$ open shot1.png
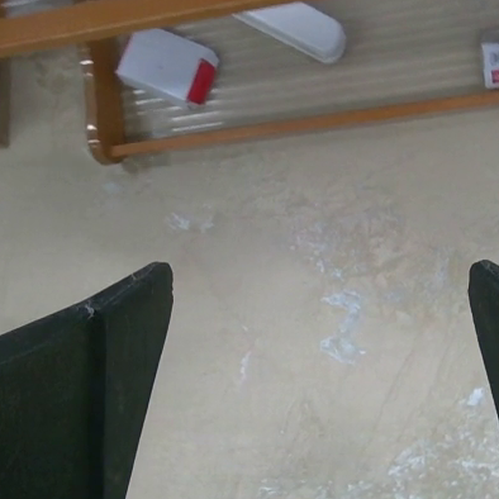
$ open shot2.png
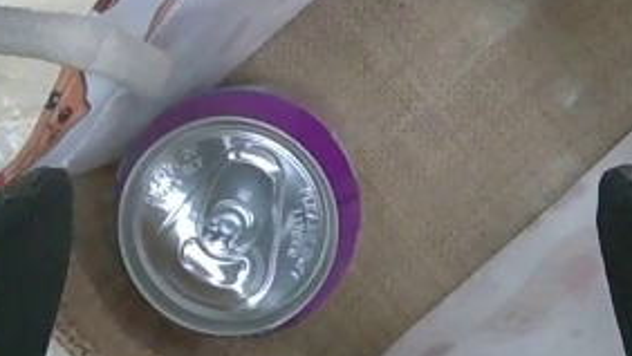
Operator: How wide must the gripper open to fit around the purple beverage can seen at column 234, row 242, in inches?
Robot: 2.3 inches.
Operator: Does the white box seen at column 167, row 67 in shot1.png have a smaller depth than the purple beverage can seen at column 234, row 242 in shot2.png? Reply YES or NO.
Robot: NO.
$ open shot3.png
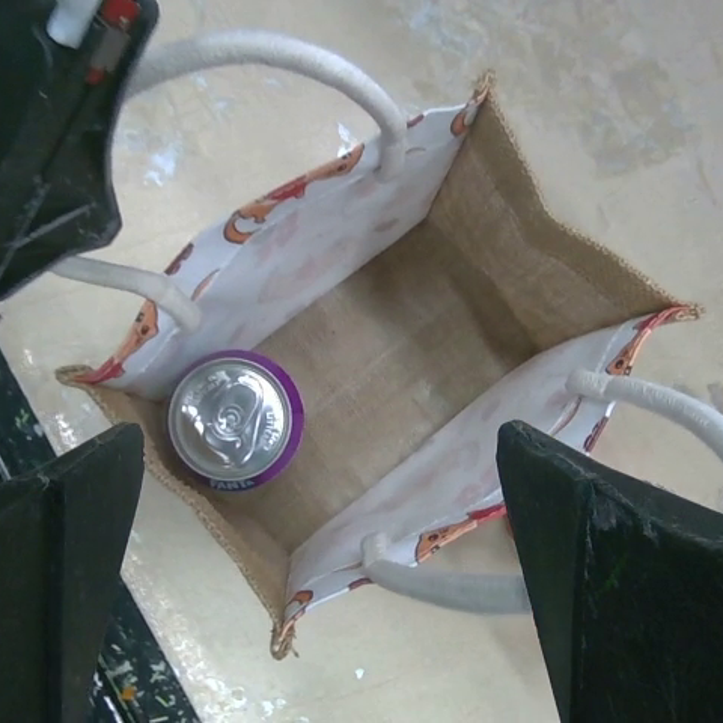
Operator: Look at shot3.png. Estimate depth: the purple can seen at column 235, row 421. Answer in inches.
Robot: 10.1 inches.
